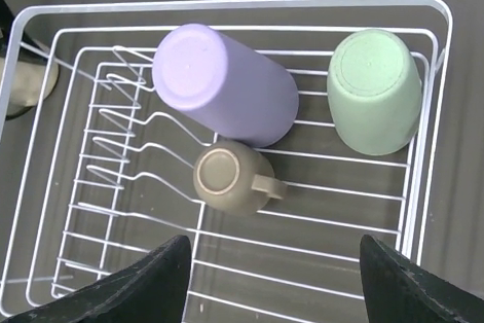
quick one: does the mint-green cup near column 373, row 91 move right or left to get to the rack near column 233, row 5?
Left.
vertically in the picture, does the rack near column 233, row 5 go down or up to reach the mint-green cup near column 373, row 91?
Down.
